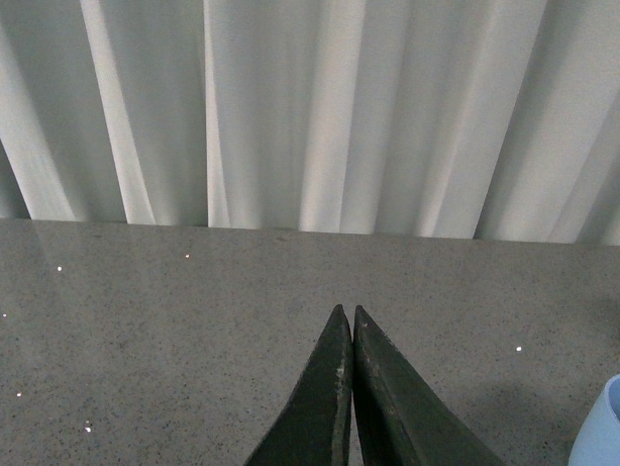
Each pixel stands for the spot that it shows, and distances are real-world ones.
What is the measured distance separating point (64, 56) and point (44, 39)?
26mm

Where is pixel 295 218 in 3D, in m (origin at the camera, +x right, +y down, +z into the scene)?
(-0.024, -0.023, 0.668)

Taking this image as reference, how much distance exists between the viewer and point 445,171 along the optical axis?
0.58m

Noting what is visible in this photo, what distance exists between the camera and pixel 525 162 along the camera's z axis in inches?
23.02

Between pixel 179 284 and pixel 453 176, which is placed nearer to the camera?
pixel 179 284

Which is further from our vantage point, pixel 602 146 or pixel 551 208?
pixel 551 208

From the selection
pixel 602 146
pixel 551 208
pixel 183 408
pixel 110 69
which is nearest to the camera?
pixel 183 408

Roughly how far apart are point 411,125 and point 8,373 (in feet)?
1.84

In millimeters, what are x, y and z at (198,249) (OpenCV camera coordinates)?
(-167, 24, 601)

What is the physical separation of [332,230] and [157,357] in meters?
0.33

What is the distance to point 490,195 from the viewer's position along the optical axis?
2.072ft

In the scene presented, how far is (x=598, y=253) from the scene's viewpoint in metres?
0.64

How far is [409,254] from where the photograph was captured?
613 mm

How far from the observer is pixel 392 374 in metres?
0.07

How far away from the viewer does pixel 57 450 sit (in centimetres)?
33.3

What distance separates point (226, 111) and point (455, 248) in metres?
0.40

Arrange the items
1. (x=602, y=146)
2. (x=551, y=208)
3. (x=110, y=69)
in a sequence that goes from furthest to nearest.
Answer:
1. (x=551, y=208)
2. (x=602, y=146)
3. (x=110, y=69)

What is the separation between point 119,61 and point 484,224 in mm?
582

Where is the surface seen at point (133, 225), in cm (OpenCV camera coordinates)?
(-28.5, -1.1, 64.8)

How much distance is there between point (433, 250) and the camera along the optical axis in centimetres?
62.7

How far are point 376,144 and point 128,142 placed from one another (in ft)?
1.13

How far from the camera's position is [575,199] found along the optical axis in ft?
2.03
